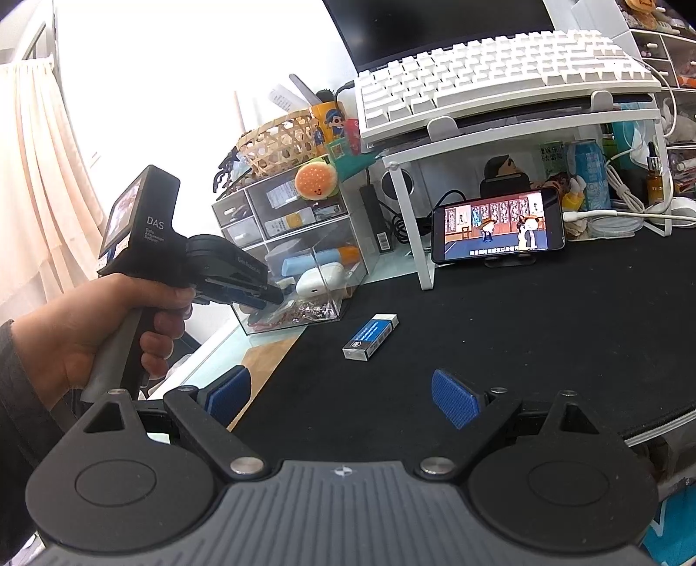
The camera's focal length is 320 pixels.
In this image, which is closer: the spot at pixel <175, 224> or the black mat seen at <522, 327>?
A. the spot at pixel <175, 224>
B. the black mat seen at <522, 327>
B.
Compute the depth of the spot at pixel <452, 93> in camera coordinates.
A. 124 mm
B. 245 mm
B.
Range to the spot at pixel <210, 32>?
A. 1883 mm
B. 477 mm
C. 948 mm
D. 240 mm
B.
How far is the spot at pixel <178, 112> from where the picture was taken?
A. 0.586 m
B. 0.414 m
A.
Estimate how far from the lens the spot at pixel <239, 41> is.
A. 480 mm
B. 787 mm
A.
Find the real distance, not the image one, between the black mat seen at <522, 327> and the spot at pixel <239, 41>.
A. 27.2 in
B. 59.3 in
A.
